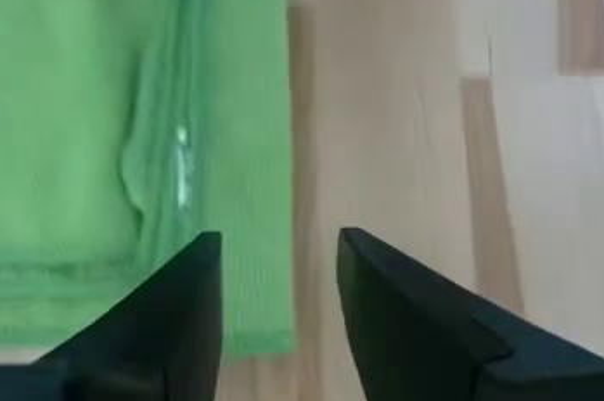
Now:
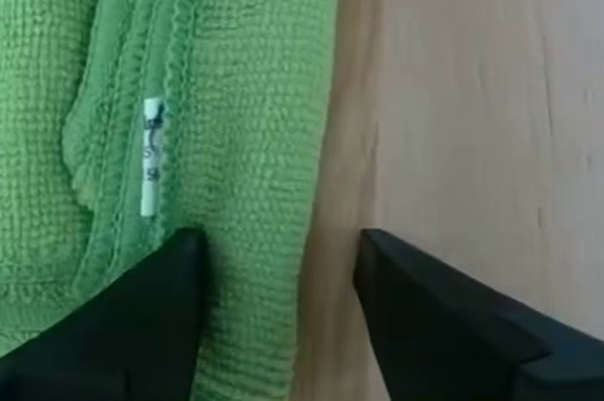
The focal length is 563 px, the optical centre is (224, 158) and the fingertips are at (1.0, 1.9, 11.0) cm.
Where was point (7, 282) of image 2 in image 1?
[88, 264]
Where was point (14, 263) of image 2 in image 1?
[92, 250]
